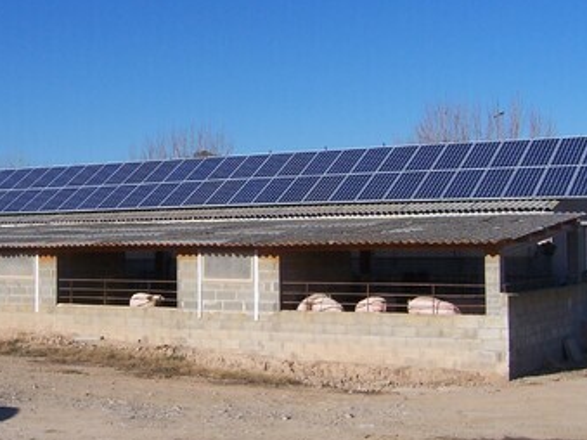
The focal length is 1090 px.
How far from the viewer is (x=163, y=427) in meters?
14.5

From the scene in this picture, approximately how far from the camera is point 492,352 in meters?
20.3

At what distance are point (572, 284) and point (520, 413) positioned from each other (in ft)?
29.0

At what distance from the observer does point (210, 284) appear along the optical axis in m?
23.5

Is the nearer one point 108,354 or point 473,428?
point 473,428

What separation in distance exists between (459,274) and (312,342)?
6477 millimetres

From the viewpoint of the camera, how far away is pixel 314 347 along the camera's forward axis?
2193 cm

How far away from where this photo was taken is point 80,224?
31829 millimetres

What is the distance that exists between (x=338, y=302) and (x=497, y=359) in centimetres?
535

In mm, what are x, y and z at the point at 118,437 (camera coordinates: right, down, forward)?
(-2173, 2703, 13478)

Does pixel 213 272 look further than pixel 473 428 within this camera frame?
Yes

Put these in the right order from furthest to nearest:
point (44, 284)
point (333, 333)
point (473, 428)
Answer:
point (44, 284), point (333, 333), point (473, 428)

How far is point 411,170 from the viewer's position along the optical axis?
29.6 m

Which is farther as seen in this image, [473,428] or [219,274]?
[219,274]

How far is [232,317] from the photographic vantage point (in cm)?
2294

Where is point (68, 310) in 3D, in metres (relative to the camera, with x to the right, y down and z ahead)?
(-5.32, 2.16, 25.49)

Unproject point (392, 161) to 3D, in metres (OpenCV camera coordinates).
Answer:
(2.74, -1.62, 30.62)

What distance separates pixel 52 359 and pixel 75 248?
316cm

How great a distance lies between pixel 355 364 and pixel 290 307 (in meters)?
2.77

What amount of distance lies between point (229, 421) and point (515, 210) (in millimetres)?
12620

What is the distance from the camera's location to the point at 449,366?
2061 cm

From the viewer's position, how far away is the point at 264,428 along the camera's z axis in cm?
1456

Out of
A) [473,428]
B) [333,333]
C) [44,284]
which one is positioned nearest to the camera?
[473,428]
